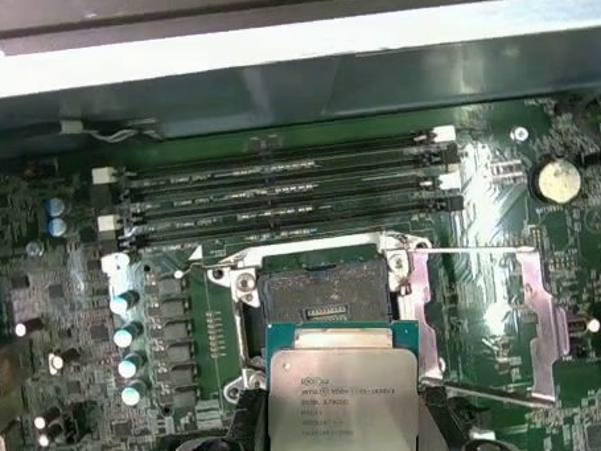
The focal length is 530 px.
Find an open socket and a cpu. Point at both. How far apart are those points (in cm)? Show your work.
Open socket: pixel (318, 300), depth ≈ 24.0 cm
Cpu: pixel (344, 429), depth ≈ 15.1 cm
Difference across the image ≈ 2.2 cm
Depth difference = 24.0 - 15.1 = 8.9 cm
Distance = √(difference across the image² + depth difference²) = √(2.2² + 8.9²) = 9.2 cm
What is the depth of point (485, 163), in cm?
24.4
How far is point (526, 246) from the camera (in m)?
0.24
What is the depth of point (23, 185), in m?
0.24
